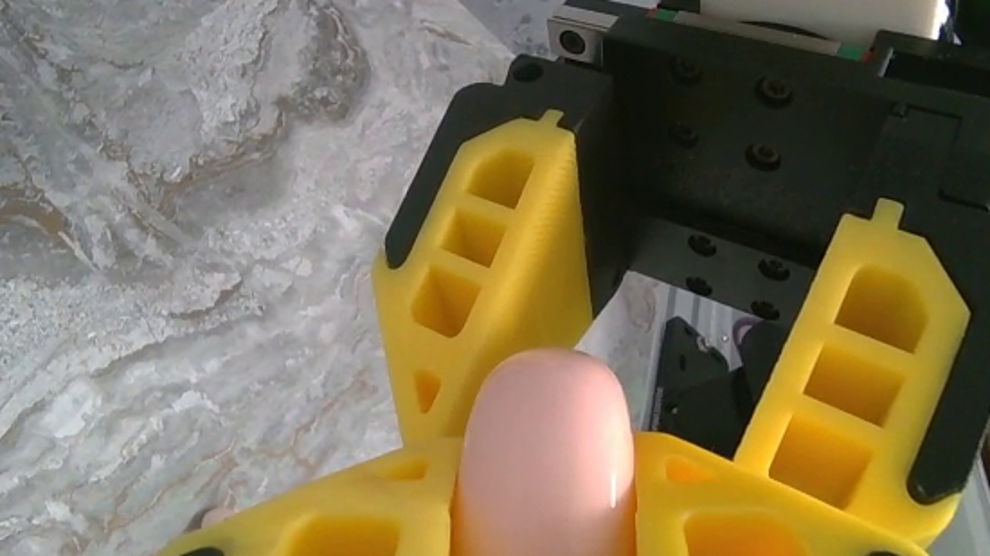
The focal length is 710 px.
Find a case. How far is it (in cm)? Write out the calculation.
Location: (544, 501)
Edge pixels: (456, 496), (634, 496)
Size in the image = 634 - 456 = 178 px
Actual size ≈ 1.8 cm
Distance from the camera = focal length * actual size / size in the image = 710 * 1.8 / 178 = 7.2 cm
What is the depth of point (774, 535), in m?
0.068
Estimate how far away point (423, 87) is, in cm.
52.1
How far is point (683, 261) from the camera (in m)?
0.161
